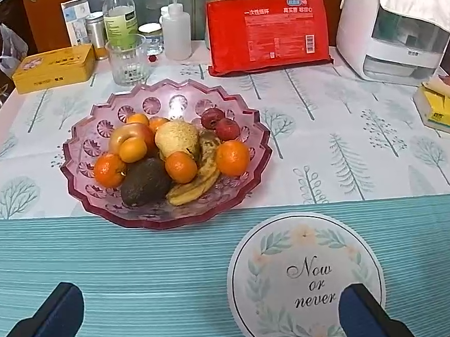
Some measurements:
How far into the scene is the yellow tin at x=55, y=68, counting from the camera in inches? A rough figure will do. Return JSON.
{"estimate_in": 23}

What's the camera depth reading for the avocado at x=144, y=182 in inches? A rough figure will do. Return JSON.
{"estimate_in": 15}

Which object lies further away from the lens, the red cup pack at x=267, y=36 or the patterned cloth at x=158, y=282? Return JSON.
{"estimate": "red cup pack"}

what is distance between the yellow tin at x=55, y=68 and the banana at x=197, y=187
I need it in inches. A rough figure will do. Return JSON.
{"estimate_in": 18}

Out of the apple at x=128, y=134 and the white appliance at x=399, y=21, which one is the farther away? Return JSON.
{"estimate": "white appliance"}

